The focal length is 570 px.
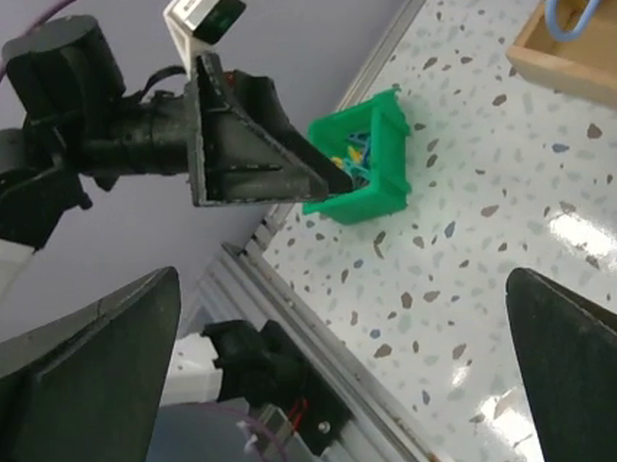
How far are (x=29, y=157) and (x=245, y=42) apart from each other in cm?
46.9

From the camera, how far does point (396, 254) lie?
717 mm

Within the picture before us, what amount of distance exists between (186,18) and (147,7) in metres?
0.386

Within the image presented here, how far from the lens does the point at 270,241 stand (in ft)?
2.957

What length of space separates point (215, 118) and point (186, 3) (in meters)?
0.089

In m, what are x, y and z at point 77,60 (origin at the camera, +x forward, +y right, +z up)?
(0.385, -0.154, 0.114)

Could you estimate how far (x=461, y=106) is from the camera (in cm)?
72.0

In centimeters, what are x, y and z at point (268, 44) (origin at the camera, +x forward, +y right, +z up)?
(83.8, -5.8, 27.6)

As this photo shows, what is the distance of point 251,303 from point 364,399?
0.261m

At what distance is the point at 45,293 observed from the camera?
0.850 metres

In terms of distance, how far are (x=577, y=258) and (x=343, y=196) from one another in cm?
27.9

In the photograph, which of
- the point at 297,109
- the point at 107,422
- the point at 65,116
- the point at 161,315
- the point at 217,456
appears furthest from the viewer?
the point at 297,109

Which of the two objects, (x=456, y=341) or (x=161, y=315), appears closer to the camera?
(x=161, y=315)

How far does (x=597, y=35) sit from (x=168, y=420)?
806 millimetres

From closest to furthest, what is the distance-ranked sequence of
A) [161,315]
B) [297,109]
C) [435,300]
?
1. [161,315]
2. [435,300]
3. [297,109]

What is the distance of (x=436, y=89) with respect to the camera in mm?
760

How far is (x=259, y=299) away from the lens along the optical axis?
0.857 meters

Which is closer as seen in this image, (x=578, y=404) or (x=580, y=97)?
(x=578, y=404)

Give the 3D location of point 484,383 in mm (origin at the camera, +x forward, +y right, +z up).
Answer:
(584, 183, -158)

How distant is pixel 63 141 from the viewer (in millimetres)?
424

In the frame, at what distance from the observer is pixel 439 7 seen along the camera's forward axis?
806 millimetres

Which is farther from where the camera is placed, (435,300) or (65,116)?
(435,300)

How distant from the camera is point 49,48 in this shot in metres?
0.377
